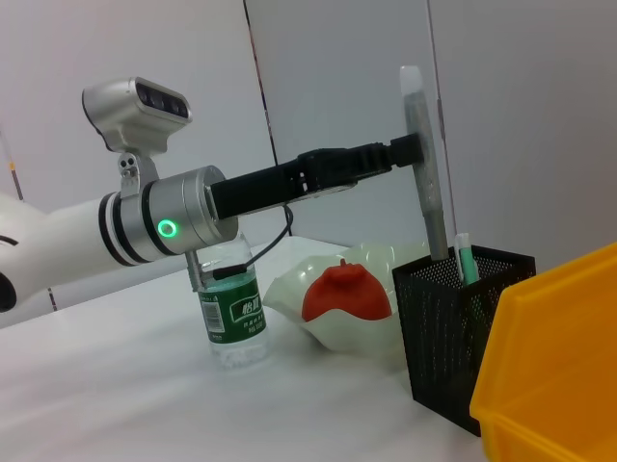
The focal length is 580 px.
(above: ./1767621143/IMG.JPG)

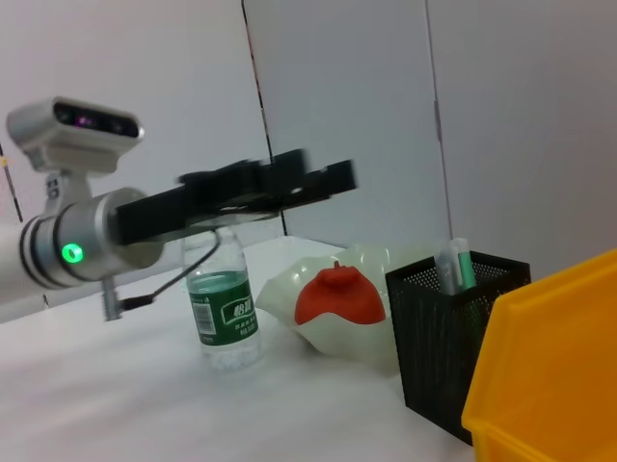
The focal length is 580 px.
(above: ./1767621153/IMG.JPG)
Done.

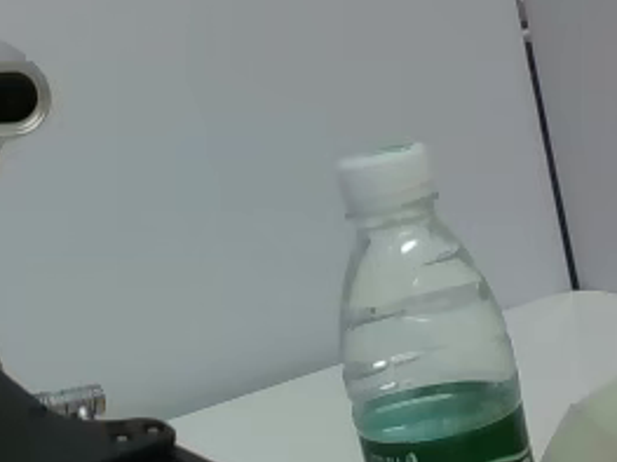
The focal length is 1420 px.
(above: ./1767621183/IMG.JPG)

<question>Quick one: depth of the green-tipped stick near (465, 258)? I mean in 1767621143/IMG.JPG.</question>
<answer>Close to 17.4 inches.</answer>
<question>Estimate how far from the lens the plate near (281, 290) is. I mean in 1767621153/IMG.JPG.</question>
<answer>It's roughly 24.7 inches from the lens.</answer>
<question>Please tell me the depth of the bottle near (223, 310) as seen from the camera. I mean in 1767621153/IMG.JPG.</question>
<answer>Maybe 21.5 inches.</answer>
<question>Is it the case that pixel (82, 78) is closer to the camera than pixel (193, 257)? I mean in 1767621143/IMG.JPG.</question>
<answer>no</answer>
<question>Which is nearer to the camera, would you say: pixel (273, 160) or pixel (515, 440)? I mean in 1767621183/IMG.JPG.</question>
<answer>The closer one is pixel (515, 440).</answer>
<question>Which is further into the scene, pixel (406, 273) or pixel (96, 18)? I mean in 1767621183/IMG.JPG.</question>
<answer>pixel (96, 18)</answer>
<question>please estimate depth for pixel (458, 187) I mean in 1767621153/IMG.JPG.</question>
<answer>26.5 inches or so.</answer>
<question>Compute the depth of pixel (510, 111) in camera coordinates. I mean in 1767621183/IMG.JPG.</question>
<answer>Its depth is about 37.5 inches.</answer>
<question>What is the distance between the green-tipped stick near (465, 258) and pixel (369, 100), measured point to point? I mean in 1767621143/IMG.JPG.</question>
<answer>My estimate is 15.2 inches.</answer>
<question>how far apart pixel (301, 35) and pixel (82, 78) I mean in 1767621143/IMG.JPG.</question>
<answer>Looks like 12.8 inches.</answer>
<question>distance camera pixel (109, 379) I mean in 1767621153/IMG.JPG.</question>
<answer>Its depth is about 23.4 inches.</answer>
